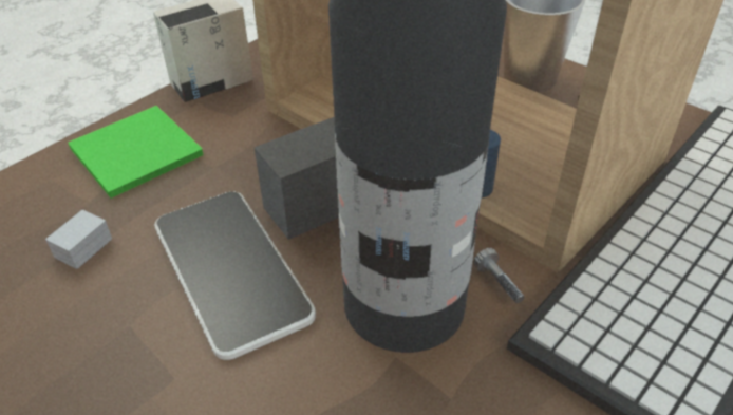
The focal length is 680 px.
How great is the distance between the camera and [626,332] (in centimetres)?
45.6

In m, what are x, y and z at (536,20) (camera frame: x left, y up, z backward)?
(-0.155, 0.172, -0.633)

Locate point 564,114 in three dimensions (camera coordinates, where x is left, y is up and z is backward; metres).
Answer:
(-0.184, 0.086, -0.641)

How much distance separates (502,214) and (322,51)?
0.261m

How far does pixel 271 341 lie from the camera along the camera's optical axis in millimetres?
470

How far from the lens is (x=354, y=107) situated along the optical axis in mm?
345

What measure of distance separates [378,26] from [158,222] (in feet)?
1.026

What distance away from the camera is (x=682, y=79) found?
1.735 feet

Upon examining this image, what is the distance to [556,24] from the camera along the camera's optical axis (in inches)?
25.00

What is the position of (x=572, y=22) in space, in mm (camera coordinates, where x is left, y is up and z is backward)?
(-192, 172, -643)

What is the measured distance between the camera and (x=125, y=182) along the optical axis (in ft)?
1.933

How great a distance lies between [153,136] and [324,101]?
0.547ft

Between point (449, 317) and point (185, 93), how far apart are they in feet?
1.257

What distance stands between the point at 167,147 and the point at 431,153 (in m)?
0.353

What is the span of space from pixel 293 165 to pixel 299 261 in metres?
0.076

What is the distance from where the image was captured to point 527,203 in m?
0.552

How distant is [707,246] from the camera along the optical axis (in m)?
0.517

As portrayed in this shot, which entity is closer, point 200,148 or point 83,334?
point 83,334

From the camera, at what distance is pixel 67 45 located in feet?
6.589
